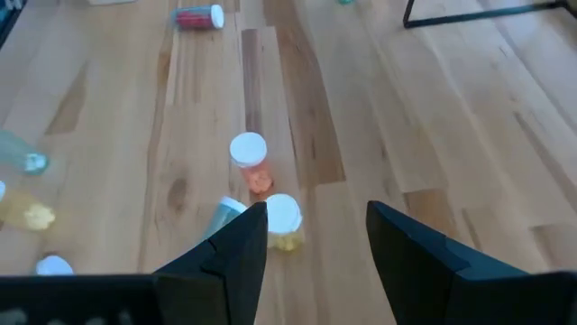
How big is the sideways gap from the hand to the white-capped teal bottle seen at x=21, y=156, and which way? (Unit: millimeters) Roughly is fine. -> Left: 283 millimetres
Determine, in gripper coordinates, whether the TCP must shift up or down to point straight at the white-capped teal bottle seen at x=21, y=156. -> Down
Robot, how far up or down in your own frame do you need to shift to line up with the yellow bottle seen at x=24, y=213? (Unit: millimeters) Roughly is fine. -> Down: 77 millimetres
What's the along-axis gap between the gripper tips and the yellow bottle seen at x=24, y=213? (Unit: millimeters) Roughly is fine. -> 130 millimetres
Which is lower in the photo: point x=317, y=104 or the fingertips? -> The fingertips
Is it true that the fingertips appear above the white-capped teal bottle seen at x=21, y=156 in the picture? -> No
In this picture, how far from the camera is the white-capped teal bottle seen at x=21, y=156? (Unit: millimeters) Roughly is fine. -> 286 millimetres
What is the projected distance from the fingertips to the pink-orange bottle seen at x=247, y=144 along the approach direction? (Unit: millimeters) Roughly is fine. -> 106 millimetres
